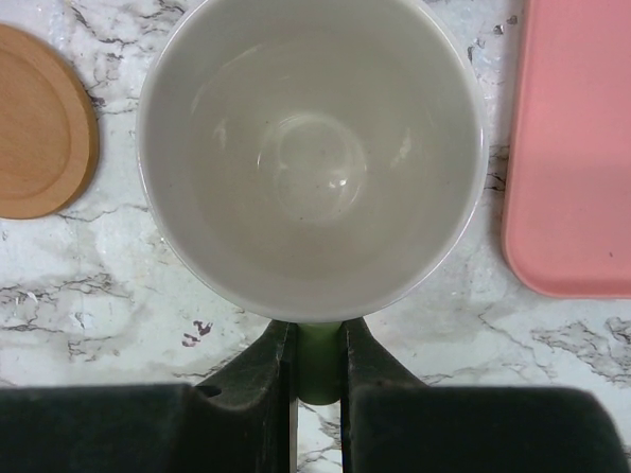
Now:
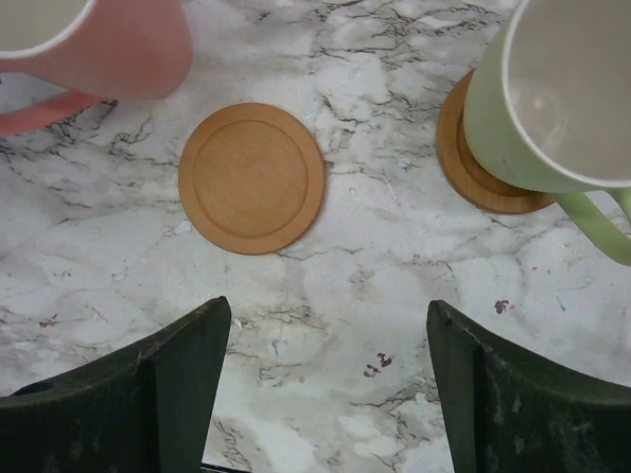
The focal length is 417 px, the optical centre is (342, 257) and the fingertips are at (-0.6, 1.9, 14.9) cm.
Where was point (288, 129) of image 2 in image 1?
[31, 57]
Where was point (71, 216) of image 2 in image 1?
out of view
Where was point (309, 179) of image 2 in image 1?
[70, 123]
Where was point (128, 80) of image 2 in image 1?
out of view
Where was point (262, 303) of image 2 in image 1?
[54, 273]
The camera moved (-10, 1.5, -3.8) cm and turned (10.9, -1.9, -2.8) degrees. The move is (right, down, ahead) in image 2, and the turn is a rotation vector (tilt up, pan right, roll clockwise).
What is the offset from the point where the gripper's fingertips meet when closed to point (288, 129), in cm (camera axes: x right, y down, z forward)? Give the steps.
Match in image 1: (31, 57)
Lens distortion: small
With the camera's turn undone = (31, 57) rotated by (-10.9, 1.9, 2.8) degrees = (80, 138)
Disparity in x = 80 - 288 = -208 px
Pixels from centre = 80 - 342 = -262 px
Depth = (focal length · move right - pixels from centre · move ahead) / disparity = (417 · (-10) - (-262) · (-3.8)) / (-208) = (-4170 - 995.6) / (-208) = -5165.6 / (-208) = 24.8 cm
Right of the camera = (x - centre x) · depth / focal length = (288 - 342) · 24.8 / 417 = -3.2 cm
Down from the camera = (y - centre y) · depth / focal length = (129 - 257) · 24.8 / 417 = -7.6 cm
Offset = (right, down, depth) - fingertips = (-3.2, -7.6, 24.8) - (-0.6, 1.9, 14.9) = (-2.6, -9.5, 9.9) cm
Would closing now pinch that exact spot? no
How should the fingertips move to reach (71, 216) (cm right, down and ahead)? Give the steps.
Match in image 1: out of view, so can't triangulate
Depth ≈ 26.3 cm
Right of the camera ≈ -17.3 cm
Down from the camera ≈ -2.6 cm
Offset = (right, down, depth) - fingertips = (-17.3, -2.6, 26.3) - (-0.6, 1.9, 14.9) = (-16.7, -4.5, 11.4) cm
Would closing now pinch that exact spot? no
